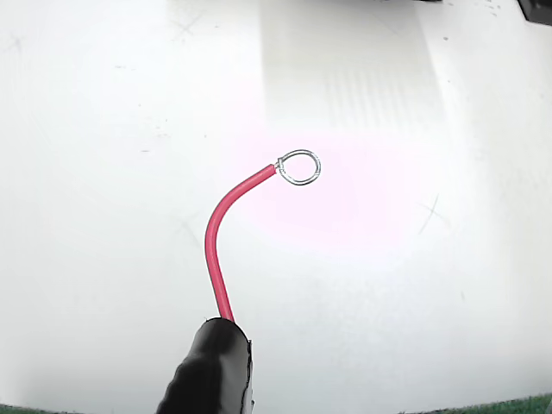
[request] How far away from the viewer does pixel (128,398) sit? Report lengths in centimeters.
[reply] It's about 22.2 cm away.
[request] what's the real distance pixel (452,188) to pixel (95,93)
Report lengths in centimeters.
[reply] Estimated: 18.3 cm.
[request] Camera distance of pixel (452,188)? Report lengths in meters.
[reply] Looks like 0.270 m.
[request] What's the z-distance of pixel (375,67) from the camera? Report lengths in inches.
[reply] Somewhere near 11.7 in.
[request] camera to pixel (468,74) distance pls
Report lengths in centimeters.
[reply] That's 29.9 cm.
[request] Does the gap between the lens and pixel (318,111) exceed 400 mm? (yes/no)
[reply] no
